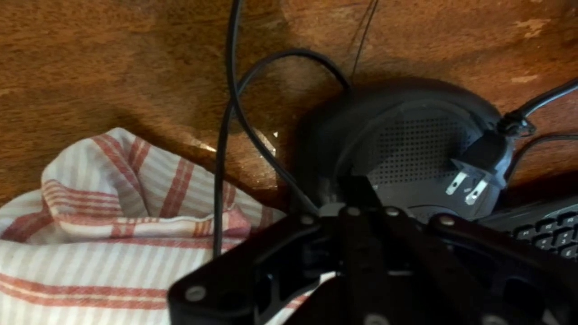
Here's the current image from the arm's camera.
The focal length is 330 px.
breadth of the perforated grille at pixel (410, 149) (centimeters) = 3.5
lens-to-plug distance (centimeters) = 16.7
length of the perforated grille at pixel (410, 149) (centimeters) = 6.3
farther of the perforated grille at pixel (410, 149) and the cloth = perforated grille
